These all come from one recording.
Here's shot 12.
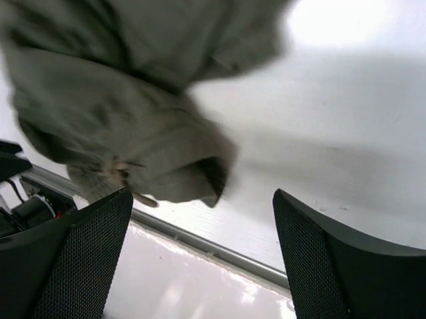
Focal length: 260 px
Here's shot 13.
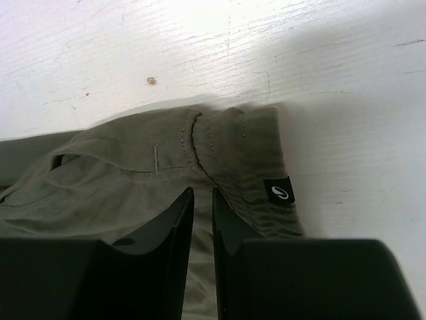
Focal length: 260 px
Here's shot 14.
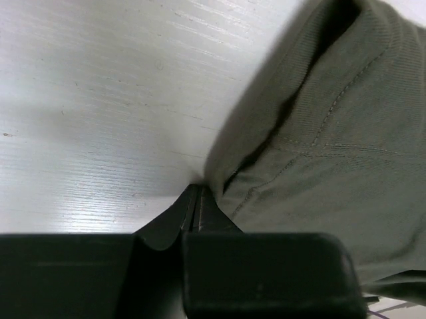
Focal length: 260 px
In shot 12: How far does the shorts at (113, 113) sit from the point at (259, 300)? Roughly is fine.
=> around 27 cm
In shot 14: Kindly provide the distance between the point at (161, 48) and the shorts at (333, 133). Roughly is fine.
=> around 8 cm
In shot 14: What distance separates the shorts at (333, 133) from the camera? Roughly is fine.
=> around 12 cm
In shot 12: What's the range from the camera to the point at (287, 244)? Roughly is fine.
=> around 12 cm
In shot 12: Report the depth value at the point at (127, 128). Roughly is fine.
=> around 21 cm
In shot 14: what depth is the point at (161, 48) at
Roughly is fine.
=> around 9 cm
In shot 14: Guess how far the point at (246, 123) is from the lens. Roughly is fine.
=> around 11 cm
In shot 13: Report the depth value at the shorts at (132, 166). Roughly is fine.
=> around 17 cm
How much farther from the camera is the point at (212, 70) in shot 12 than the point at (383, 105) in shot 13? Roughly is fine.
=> 5 cm
